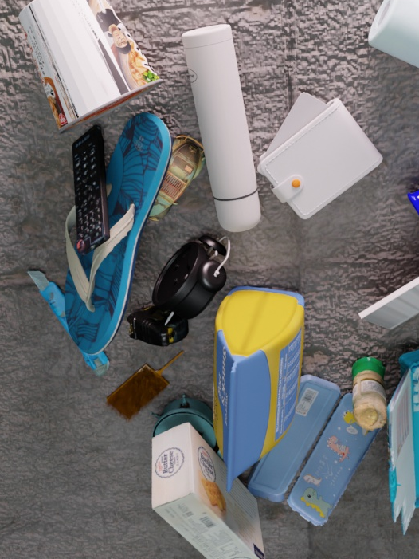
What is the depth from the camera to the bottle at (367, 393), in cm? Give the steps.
Edge pixels: (368, 356), (369, 431)
Actual size across the line of sight ~ 9.2 cm
Apparent size = sqrt((369 - 368)**2 + (431 - 356)**2) = 75 px
Focal length ~ 730 px
Distance from the camera = focal length * actual size / apparent size = 730 * 9.2 / 75 = 89.5 cm
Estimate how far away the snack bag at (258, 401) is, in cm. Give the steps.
Edge pixels: (234, 288), (229, 490)
Actual size across the line of sight ~ 23.4 cm
Apparent size = sqrt((234 - 229)**2 + (490 - 288)**2) = 202 px
Distance from the camera = focal length * actual size / apparent size = 730 * 23.4 / 202 = 84.6 cm
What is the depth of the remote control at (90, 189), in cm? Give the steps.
Edge pixels: (89, 129), (93, 249)
Actual size across the line of sight ~ 13.3 cm
Apparent size = sqrt((93 - 89)**2 + (249 - 129)**2) = 120 px
Distance from the camera = focal length * actual size / apparent size = 730 * 13.3 / 120 = 80.9 cm
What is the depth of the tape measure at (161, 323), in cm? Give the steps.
Edge pixels: (127, 317), (186, 336)
Actual size across the line of sight ~ 7.7 cm
Apparent size = sqrt((186 - 127)**2 + (336 - 317)**2) = 62 px
Distance from the camera = focal length * actual size / apparent size = 730 * 7.7 / 62 = 90.7 cm
